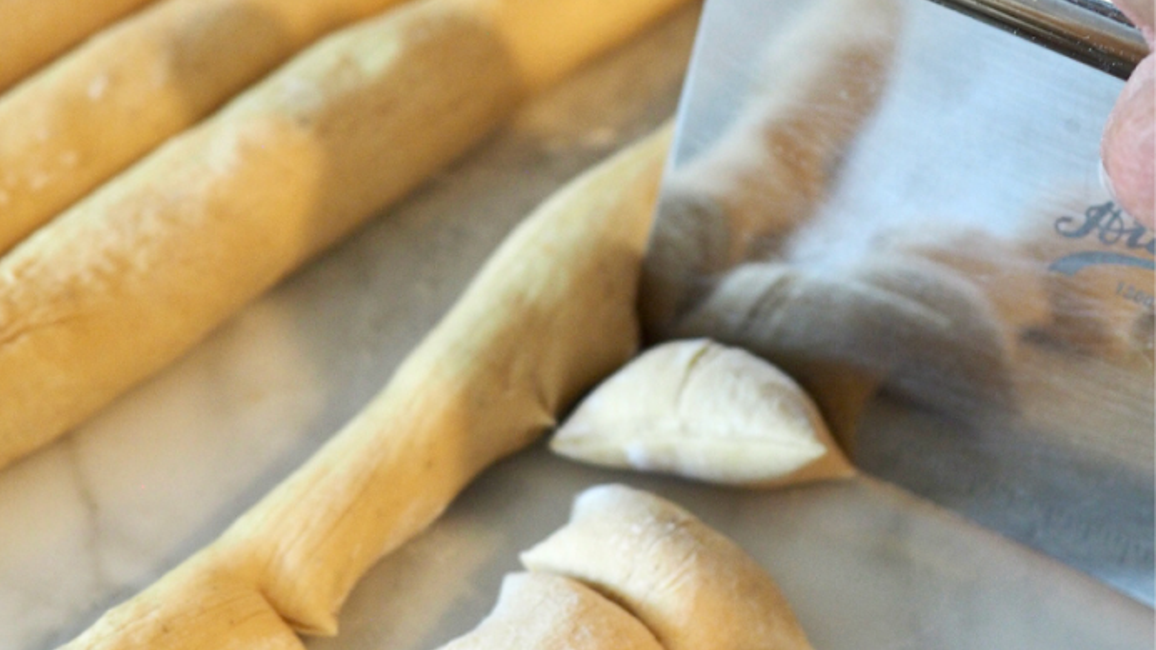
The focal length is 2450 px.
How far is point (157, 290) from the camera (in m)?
0.295
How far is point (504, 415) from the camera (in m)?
0.290
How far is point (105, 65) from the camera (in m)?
0.314
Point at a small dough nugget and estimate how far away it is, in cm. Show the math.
Location: (703, 420)
Opposite edges: (578, 409), (834, 440)
Size in pixels = √((834 − 578)² + (440 − 409)²) = 258 px
Actual size ≈ 3.0 cm
Depth = focal length × actual size ÷ size in pixels = 2450 × 3.0 ÷ 258 = 28.5 cm
